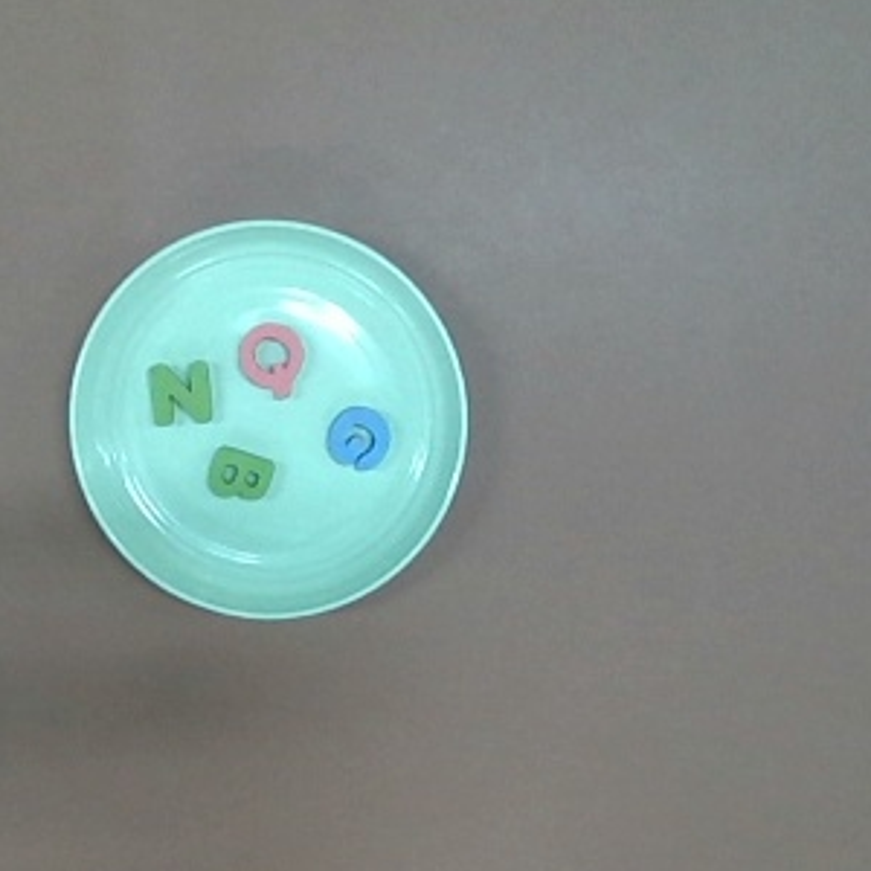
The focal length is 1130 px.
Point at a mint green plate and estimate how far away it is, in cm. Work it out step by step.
Pixel: (140, 521)
Edges: (71, 420), (468, 420)
Apparent span = 468 − 71 = 397 px
Real span ≈ 19.8 cm
Depth = focal length × real span ÷ apparent span = 1130 × 19.8 ÷ 397 = 56.4 cm
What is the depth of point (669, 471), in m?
0.587
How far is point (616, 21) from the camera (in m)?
0.549
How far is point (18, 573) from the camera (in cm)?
59.9
